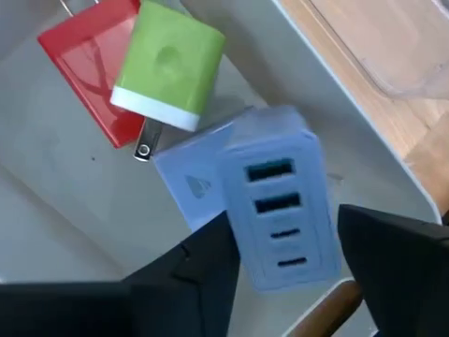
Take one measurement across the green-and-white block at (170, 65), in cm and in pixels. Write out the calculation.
Actual size ≈ 3.1 cm
Endpoints: (126, 51), (214, 80)
Size in pixels = √((214 − 126)² + (80 − 51)²) = 93 px
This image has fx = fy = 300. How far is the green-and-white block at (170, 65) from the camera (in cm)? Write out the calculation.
Depth = focal length × actual size ÷ size in pixels = 300 × 3.1 ÷ 93 = 10.0 cm
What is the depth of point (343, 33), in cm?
18.0
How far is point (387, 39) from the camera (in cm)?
18.6
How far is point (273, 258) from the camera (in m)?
0.085
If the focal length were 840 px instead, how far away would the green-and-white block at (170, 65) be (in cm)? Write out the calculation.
Depth = focal length × actual size ÷ size in pixels = 840 × 3.1 ÷ 93 = 28.0 cm
